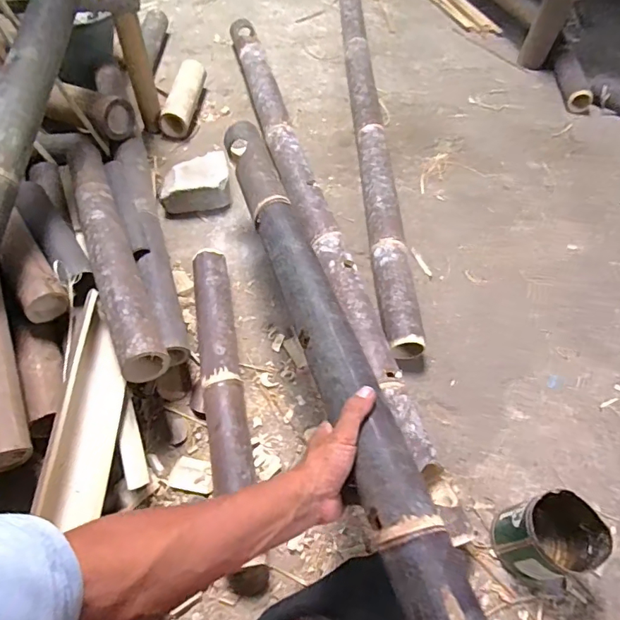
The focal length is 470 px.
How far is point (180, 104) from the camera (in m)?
1.159
